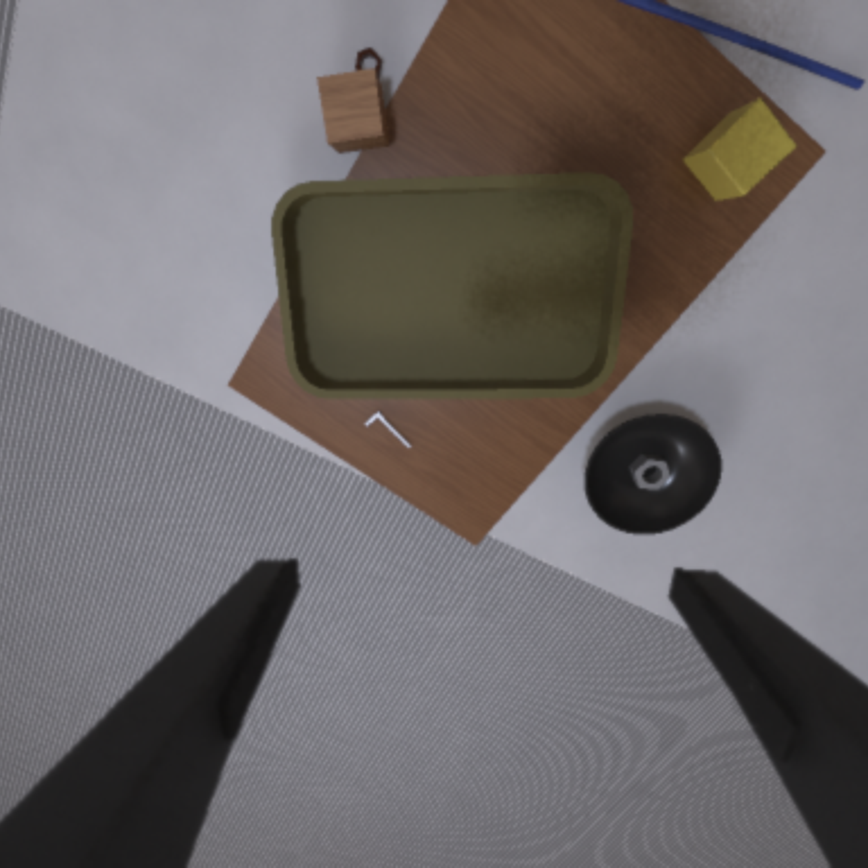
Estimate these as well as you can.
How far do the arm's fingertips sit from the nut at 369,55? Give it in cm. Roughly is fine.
37 cm.
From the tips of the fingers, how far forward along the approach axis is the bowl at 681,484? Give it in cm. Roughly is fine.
30 cm.
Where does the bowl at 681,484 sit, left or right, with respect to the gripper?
Right.
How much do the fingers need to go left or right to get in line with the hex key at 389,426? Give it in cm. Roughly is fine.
Left 5 cm.
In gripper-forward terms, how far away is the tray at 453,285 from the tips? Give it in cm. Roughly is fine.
31 cm.
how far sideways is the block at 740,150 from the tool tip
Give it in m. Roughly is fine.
Right 0.18 m.
